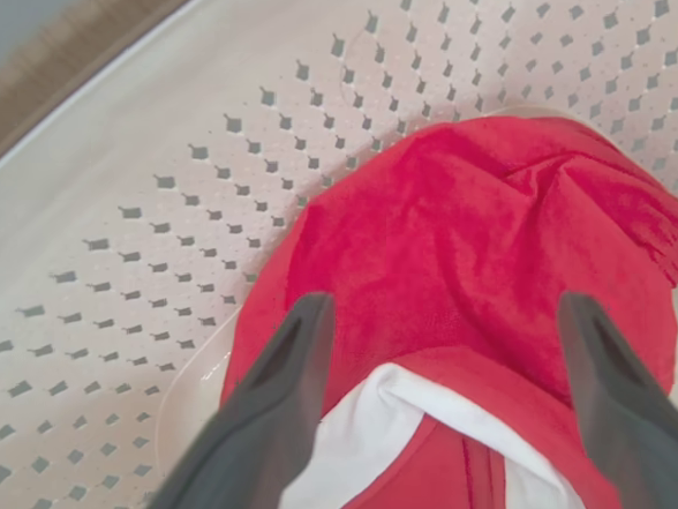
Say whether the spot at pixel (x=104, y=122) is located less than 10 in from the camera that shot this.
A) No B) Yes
B)
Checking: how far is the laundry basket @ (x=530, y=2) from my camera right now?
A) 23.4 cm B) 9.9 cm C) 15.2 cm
C)
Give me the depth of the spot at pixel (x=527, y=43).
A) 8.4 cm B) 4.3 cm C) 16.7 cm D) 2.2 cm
C)
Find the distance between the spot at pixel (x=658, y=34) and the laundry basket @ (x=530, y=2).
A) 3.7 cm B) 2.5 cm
A)
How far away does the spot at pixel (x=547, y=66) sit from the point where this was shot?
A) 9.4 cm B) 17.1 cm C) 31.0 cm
B)
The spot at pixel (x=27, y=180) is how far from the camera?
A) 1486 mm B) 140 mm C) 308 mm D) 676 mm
B)
